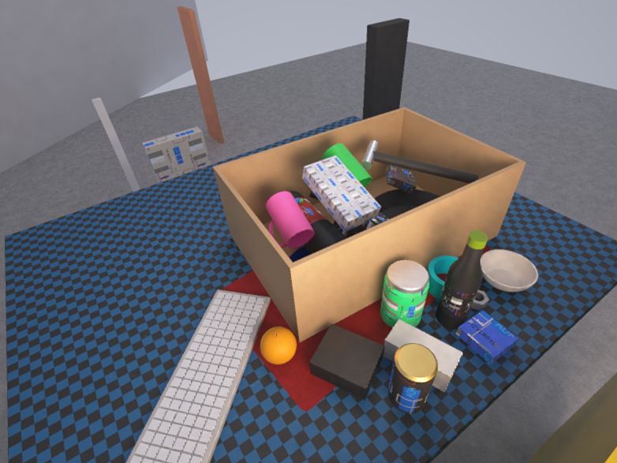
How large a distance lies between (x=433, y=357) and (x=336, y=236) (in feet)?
1.088

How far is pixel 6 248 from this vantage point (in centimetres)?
100.8

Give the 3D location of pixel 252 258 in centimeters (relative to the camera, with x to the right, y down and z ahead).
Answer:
(-13.4, 6.4, 84.3)

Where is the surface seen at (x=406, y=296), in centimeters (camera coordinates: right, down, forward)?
(18.3, 12.2, 66.0)

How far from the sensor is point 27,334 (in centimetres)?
77.9

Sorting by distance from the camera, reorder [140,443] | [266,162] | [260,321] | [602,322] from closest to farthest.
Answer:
[140,443], [260,321], [266,162], [602,322]

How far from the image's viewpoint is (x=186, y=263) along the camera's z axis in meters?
0.920

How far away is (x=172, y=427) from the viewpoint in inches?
23.56

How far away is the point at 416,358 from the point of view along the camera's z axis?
557 mm

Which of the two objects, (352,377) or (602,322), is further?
(602,322)

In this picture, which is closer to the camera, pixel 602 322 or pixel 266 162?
pixel 266 162

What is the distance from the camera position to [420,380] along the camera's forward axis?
1.747 ft

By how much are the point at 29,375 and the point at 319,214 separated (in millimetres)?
688

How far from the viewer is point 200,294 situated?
2.753ft

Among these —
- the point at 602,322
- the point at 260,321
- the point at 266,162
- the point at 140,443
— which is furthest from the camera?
the point at 602,322

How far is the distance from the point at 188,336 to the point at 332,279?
341 millimetres

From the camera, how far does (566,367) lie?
5.097 feet

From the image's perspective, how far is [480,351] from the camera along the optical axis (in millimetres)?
679

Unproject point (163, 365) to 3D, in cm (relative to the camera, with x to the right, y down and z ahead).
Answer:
(-28.8, 26.7, 70.5)

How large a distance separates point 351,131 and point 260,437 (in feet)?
2.538

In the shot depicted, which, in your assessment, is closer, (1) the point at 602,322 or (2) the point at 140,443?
(2) the point at 140,443

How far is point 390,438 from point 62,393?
0.610m

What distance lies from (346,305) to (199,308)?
1.104 ft
